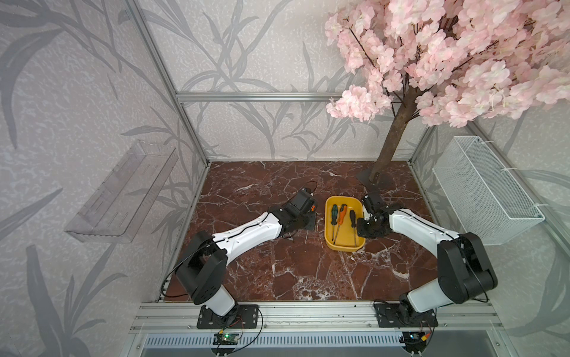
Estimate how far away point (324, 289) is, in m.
0.811
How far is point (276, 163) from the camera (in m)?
1.223
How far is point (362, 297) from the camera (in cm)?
79.3
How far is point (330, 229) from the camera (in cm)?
96.1
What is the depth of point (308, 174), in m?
1.167
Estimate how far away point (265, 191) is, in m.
1.095
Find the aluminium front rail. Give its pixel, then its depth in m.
(276, 317), 0.762 m
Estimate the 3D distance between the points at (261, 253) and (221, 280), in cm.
43.6
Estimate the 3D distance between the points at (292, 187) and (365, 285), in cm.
54.2
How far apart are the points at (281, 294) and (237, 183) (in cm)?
57.6
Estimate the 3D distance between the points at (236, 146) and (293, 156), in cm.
32.4
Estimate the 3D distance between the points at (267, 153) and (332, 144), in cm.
36.6
